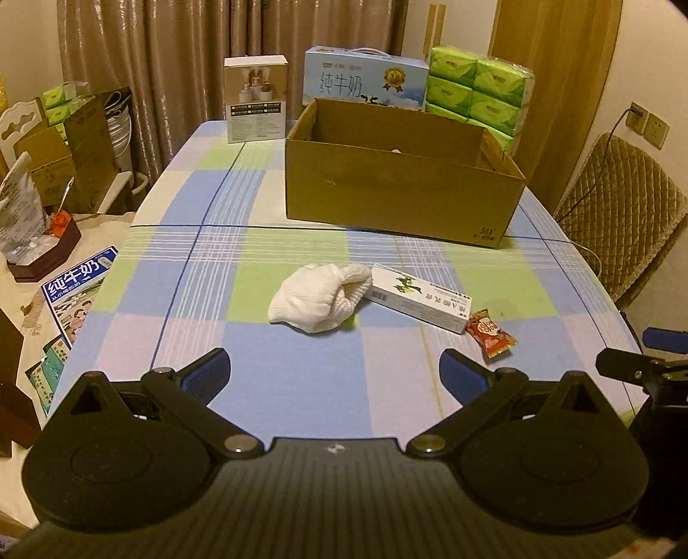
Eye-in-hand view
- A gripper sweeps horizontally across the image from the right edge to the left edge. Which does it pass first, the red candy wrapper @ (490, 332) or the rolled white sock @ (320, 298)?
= the red candy wrapper
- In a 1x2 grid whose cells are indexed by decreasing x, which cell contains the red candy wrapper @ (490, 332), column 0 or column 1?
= column 0
